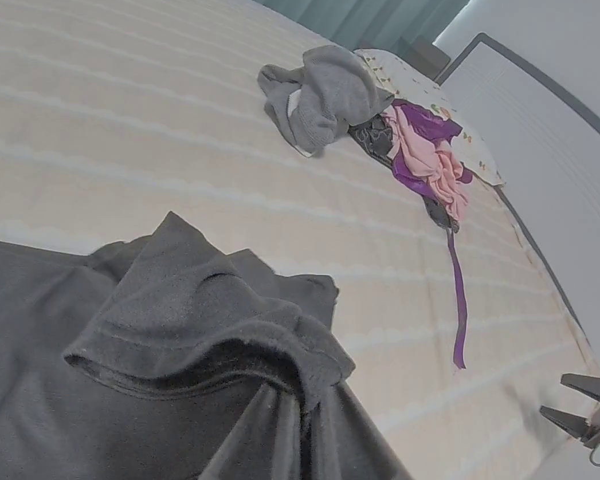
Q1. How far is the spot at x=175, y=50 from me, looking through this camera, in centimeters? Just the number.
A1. 39.5

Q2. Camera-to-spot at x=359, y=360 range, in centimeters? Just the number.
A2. 25.4

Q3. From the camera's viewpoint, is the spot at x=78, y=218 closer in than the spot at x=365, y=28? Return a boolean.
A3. True

